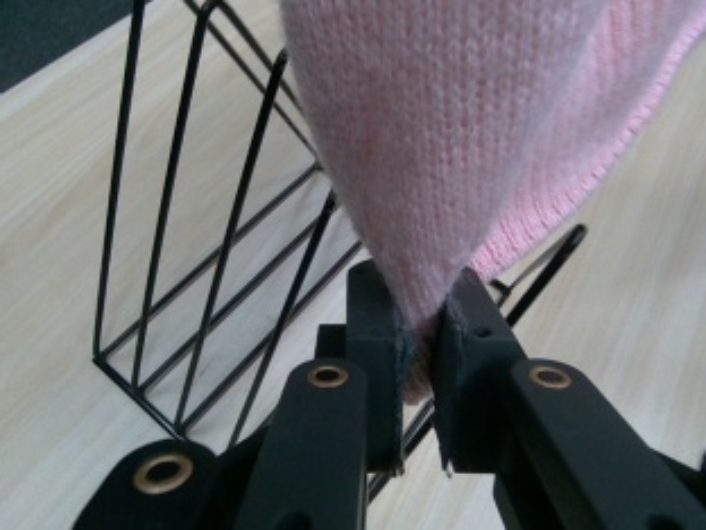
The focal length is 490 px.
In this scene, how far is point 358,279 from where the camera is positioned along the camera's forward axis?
0.330ft

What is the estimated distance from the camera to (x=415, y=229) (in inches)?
3.17

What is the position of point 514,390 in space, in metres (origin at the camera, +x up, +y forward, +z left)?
(-0.018, 0.071, -0.024)

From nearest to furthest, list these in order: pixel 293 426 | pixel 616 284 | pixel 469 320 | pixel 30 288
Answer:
pixel 293 426 < pixel 469 320 < pixel 30 288 < pixel 616 284

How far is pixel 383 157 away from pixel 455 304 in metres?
0.03

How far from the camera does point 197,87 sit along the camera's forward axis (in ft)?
1.27

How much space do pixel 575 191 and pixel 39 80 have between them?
1.349ft

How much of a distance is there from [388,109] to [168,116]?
343 millimetres

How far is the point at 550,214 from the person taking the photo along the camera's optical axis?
10.7 cm

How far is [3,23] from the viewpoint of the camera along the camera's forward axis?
138.3 centimetres

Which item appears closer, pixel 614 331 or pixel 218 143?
pixel 614 331

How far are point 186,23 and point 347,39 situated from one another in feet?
1.38

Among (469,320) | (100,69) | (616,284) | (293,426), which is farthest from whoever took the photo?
(100,69)

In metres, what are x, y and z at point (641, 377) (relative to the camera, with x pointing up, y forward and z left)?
(-0.069, 0.296, -0.178)

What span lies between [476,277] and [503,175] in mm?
28

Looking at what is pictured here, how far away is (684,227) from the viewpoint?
0.36m

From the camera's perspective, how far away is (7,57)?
1326 millimetres

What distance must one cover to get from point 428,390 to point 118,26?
17.27 inches

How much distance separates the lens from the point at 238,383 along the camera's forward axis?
0.906 ft

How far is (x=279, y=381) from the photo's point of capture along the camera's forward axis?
10.92 inches

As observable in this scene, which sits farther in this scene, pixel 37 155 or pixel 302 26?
pixel 37 155

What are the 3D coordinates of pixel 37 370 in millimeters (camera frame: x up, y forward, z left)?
(-58, 271, 173)

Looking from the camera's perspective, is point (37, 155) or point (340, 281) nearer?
point (340, 281)
